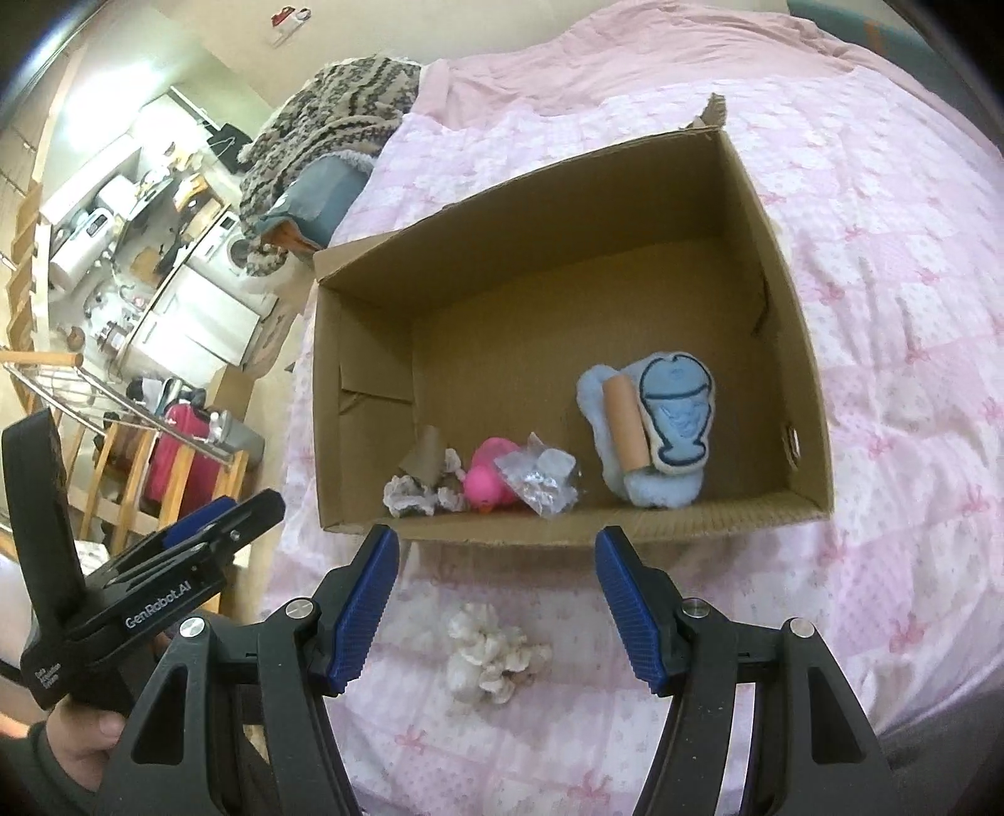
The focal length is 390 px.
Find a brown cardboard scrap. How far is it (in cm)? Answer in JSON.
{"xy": [427, 459], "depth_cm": 29.4}
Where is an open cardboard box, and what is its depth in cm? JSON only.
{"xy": [502, 264], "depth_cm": 26.0}
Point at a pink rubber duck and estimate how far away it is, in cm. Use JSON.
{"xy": [493, 481], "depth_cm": 24.8}
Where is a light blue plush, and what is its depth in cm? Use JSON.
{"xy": [653, 434], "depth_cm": 18.4}
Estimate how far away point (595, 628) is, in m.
0.204
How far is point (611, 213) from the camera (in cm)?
20.0
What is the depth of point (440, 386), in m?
0.316
